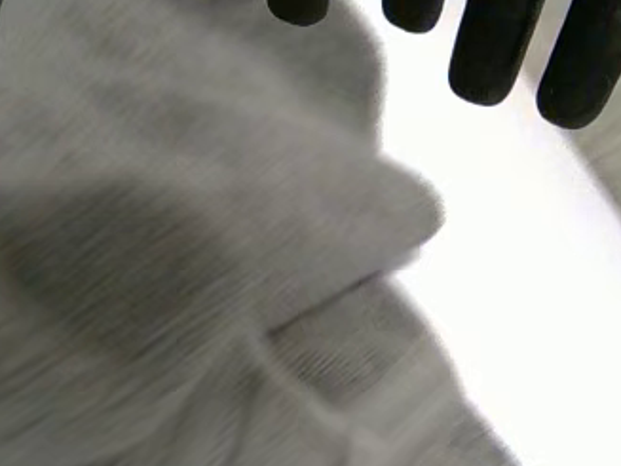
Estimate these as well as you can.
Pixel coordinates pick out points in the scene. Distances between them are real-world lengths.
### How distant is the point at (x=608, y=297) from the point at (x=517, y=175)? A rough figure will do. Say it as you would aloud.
Eleven centimetres.

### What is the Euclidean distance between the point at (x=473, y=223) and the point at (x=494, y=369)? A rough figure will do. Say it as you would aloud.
Eleven centimetres.

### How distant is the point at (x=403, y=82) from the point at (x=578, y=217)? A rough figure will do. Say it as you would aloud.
Nineteen centimetres.

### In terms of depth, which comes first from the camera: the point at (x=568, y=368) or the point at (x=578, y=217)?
The point at (x=568, y=368).

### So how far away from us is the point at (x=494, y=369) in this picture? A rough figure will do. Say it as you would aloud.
Forty-two centimetres.

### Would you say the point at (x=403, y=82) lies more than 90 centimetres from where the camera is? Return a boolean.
False

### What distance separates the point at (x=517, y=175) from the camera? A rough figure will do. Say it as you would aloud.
Fifty-eight centimetres.

